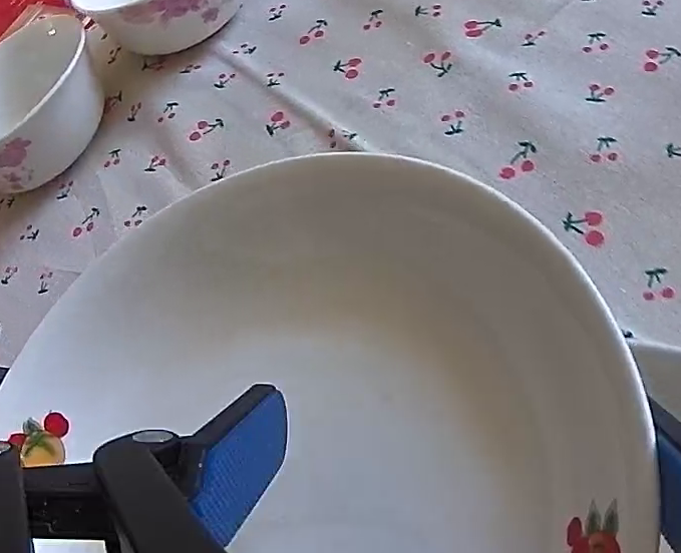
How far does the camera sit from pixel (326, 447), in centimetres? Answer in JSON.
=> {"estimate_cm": 16}
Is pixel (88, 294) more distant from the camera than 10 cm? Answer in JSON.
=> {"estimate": true}
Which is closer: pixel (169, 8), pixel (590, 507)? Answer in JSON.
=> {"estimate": "pixel (590, 507)"}
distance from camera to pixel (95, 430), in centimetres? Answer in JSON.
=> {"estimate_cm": 18}
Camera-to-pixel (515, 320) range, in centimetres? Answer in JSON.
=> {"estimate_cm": 14}
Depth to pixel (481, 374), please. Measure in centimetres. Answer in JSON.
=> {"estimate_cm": 14}
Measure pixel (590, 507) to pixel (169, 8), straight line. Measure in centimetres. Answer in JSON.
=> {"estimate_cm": 33}
